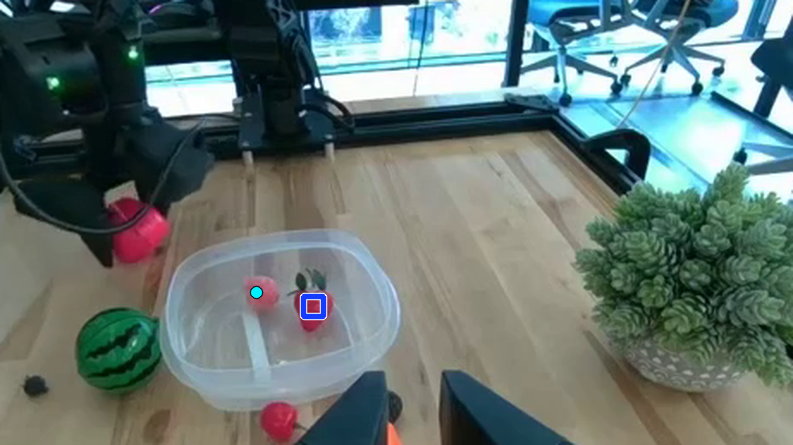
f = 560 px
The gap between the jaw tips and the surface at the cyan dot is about 384mm.
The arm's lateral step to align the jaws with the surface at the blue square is 53mm left.
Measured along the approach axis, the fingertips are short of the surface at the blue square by 322mm.
